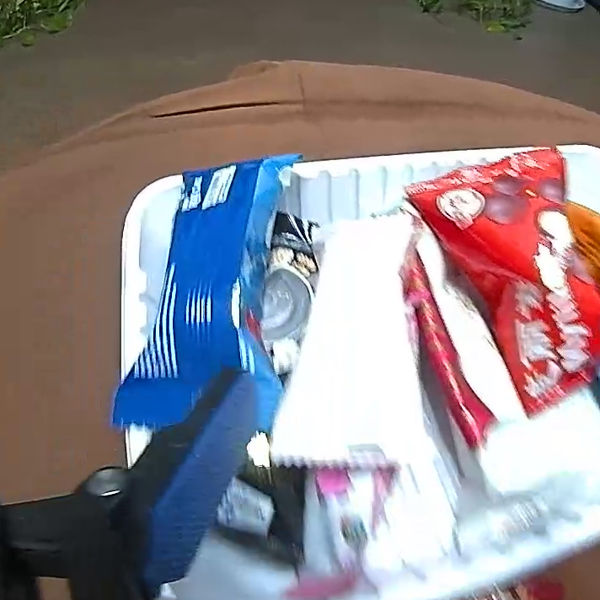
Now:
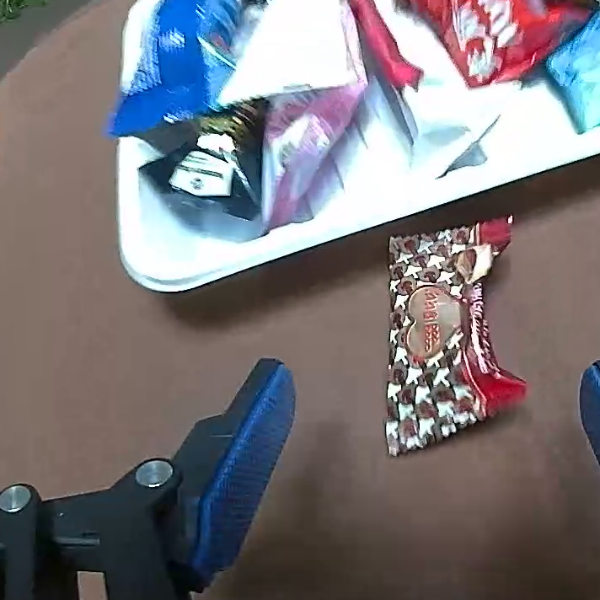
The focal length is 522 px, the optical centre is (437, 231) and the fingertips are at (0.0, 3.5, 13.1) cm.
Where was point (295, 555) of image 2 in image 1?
out of view
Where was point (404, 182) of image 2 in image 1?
[456, 537]
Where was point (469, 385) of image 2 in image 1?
out of view
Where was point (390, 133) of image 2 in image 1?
[435, 457]
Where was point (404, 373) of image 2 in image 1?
out of view
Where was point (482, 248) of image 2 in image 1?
out of view
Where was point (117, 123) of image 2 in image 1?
[119, 407]
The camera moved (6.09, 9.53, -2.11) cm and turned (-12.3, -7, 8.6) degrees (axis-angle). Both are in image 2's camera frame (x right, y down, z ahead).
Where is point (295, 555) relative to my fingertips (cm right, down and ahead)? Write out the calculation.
Same point in image 1: out of view, so can't triangulate
Depth by eye ≈ 15.6 cm
Right of the camera ≈ -5.1 cm
Down from the camera ≈ 11.6 cm
Offset = (right, down, depth) - fingertips = (-5.1, 11.6, 15.6) - (0.0, 3.5, 13.1) = (-5.1, 8.1, 2.5) cm
Between the fingers? no
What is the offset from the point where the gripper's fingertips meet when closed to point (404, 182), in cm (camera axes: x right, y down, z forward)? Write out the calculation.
Same point in image 1: (456, 537)
Lens distortion: too large to triangulate
Depth by eye ≈ 21.6 cm
Right of the camera = (x - centre x) × depth / focal length = (404 - 437) × 21.6 / 522 = -1.4 cm
Down from the camera = (y - centre y) × depth / focal length = (182 - 231) × 21.6 / 522 = -2.0 cm
Offset = (right, down, depth) - fingertips = (-1.4, -2.0, 21.6) - (0.0, 3.5, 13.1) = (-1.4, -5.5, 8.5) cm
Between the fingers? no
